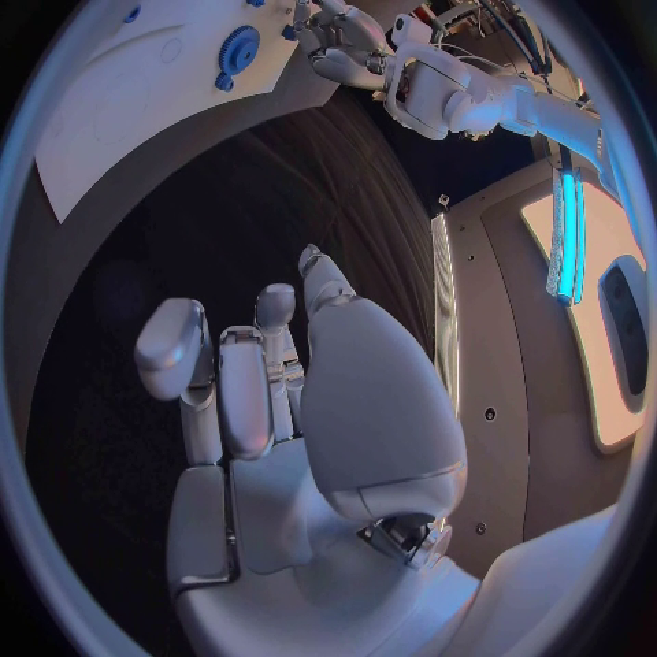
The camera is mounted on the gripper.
(1) Which one is more distant from the lens: the point at column 208, row 229 or the point at column 277, row 164?
Solution: The point at column 277, row 164 is further away.
(2) How far away from the viewer does the point at column 368, row 205 sit (inches)? No need to be exact.
Solution: Depth: 43 inches.
(3) The point at column 275, row 221 closer than 10 inches to the lens? (yes/no)
Solution: no
(4) The point at column 390, row 185 or the point at column 419, row 212: which one is farther away from the camera?
Solution: It's the point at column 419, row 212.
(5) How far does the point at column 457, row 160 lie from the point of view of this shot (inches)? No need to be exact.
Solution: That's 66 inches.
